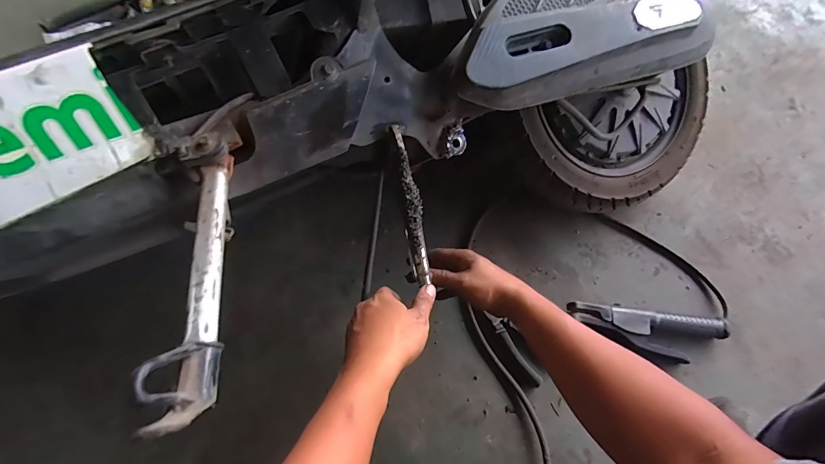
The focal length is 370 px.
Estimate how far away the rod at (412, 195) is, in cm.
46.2
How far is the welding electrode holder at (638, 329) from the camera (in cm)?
63.2
